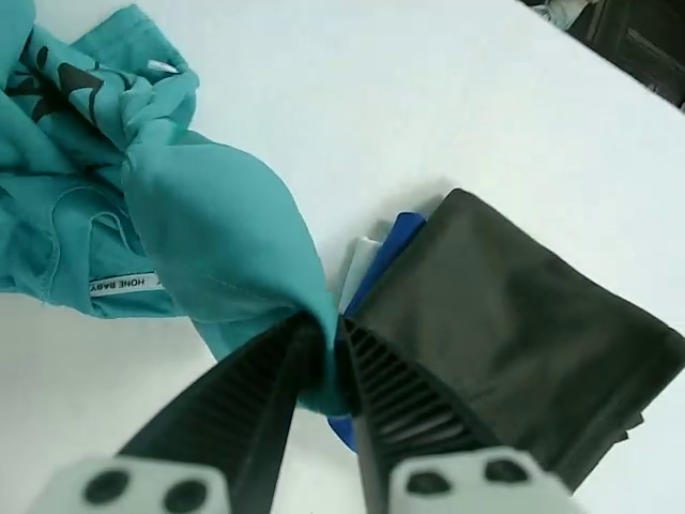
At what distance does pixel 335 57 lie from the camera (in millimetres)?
319

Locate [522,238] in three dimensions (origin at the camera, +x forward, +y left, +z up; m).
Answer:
(0.301, -0.106, 0.012)

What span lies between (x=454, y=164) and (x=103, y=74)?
0.730ft

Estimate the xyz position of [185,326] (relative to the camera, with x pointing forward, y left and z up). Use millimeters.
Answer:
(281, 97, -40)

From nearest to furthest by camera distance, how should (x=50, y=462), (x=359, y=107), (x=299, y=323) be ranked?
(x=299, y=323) < (x=50, y=462) < (x=359, y=107)

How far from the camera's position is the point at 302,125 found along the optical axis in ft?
1.016

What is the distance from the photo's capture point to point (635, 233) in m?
0.375

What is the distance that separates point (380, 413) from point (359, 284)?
20.4cm

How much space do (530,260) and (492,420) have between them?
0.099m

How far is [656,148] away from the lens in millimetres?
387

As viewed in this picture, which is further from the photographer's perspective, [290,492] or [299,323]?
[290,492]

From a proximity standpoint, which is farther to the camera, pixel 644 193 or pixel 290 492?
pixel 644 193

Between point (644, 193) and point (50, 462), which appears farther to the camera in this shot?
point (644, 193)

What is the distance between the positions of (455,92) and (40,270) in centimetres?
28.0

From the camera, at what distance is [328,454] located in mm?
297

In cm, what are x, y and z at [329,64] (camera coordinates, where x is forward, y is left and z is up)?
(31.8, 1.5, 12.6)

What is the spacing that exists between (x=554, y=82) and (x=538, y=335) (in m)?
0.198

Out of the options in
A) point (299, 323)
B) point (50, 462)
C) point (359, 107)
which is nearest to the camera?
point (299, 323)

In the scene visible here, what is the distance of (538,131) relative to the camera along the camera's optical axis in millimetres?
359

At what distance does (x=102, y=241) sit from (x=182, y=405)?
0.637ft

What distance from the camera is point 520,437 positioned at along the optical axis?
27.4cm

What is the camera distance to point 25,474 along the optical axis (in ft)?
0.829

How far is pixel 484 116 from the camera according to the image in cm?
34.7
